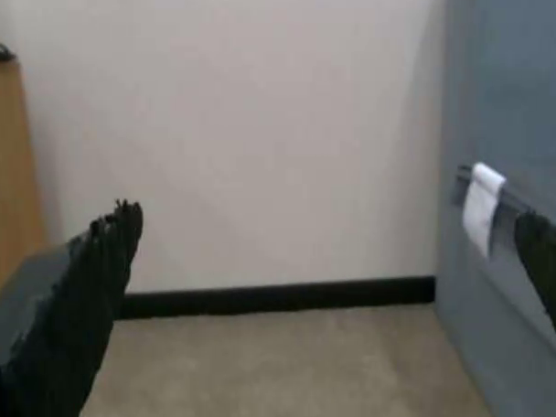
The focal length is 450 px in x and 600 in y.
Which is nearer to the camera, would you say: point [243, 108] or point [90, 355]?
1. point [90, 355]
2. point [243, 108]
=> 1
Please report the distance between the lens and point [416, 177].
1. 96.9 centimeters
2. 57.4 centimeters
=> 1
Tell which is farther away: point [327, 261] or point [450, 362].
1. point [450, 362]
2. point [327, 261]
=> 2
